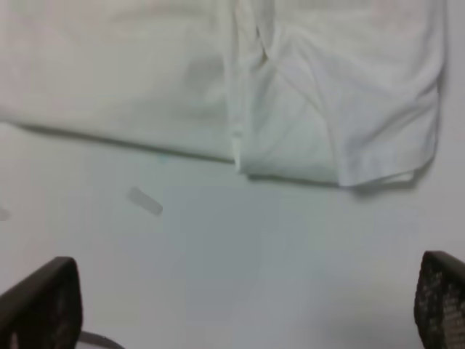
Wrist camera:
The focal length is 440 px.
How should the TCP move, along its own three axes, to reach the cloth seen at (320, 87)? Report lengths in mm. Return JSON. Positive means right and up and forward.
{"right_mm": 70, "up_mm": 5, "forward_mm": 233}
